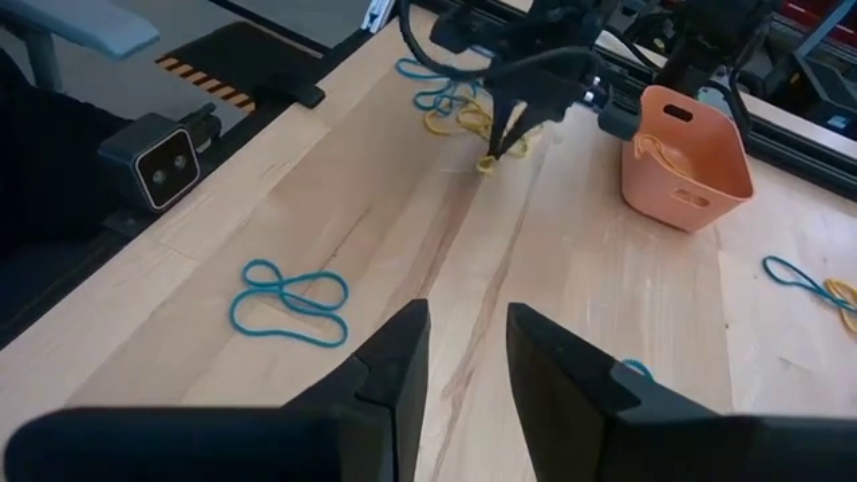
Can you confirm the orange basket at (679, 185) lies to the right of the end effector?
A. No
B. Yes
B. Yes
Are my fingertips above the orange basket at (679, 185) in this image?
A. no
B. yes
A. no
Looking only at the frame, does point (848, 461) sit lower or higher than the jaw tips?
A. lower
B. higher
A. lower
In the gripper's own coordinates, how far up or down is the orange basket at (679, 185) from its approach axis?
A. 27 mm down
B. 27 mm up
A. 27 mm down
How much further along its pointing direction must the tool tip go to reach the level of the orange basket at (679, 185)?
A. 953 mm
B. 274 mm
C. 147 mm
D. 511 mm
B. 274 mm
